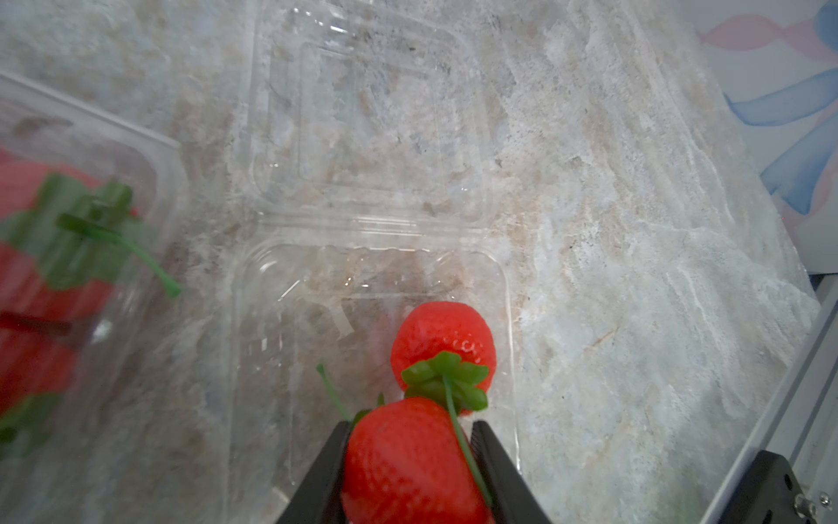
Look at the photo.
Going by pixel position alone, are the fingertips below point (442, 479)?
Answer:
no
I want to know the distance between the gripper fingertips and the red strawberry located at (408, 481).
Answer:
2.7 cm
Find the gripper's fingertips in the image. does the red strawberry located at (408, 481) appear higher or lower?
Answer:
lower
